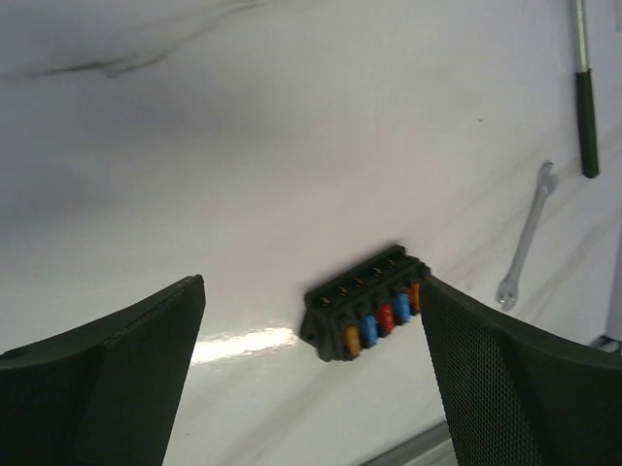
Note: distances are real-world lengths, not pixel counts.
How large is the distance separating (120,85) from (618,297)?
76.8 cm

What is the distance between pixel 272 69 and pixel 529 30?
0.296 m

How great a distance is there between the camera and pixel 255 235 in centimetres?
22.9

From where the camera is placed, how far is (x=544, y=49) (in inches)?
15.30

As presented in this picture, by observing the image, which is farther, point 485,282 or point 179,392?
point 485,282

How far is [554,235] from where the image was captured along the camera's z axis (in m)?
0.462

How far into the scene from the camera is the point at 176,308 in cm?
12.2

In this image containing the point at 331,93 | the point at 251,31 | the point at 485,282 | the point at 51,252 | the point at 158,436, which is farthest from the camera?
the point at 485,282

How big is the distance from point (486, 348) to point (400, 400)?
0.886 feet

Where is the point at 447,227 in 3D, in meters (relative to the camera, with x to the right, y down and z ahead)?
(0.121, -0.006, 0.336)

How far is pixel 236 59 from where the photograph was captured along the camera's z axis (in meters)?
0.207

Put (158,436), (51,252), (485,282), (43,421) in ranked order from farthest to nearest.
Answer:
(485,282) → (51,252) → (158,436) → (43,421)

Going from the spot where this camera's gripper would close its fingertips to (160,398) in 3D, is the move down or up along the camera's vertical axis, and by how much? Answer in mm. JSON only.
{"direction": "down", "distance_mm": 30}

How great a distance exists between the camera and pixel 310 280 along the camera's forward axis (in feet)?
0.843

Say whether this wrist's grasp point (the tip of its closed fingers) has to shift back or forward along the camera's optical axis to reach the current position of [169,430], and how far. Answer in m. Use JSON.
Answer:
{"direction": "back", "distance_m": 0.032}

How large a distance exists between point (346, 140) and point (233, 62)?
0.089 m

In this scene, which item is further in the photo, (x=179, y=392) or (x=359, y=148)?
(x=359, y=148)

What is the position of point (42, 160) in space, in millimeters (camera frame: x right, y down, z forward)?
(-117, -32, 164)

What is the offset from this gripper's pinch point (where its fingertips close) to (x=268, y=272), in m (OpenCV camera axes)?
(-0.020, 0.006, 0.088)

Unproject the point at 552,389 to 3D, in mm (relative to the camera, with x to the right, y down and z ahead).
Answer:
(43, 28, 67)

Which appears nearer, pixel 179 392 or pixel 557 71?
pixel 179 392

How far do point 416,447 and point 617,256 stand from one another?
0.493 m

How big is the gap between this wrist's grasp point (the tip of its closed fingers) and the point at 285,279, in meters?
0.097

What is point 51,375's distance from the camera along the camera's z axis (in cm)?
6.5

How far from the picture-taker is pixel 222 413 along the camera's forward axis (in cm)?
23.2

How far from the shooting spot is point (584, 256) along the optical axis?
52.8 centimetres

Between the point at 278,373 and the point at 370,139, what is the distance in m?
0.173
